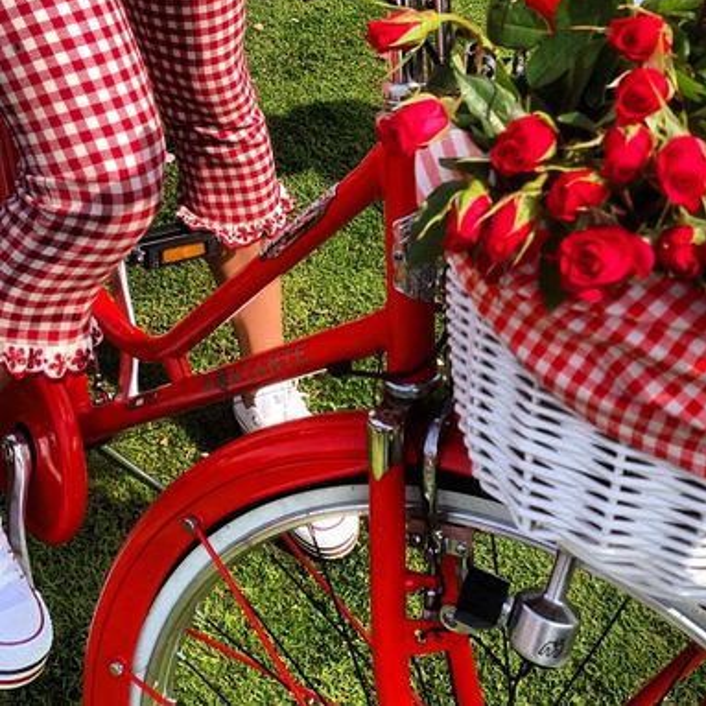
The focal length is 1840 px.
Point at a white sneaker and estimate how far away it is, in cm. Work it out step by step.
Pixel: (279, 411)
Opposite edges: (262, 388), (338, 559)
Size in the image = √((338 − 262)² + (559 − 388)²) = 187 px
True size ≈ 20.4 cm
Distance from the camera = focal length × true size ÷ size in the image = 1840 × 20.4 ÷ 187 = 200.7 cm
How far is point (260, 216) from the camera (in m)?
1.887
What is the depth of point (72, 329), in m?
1.671
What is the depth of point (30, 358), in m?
1.654
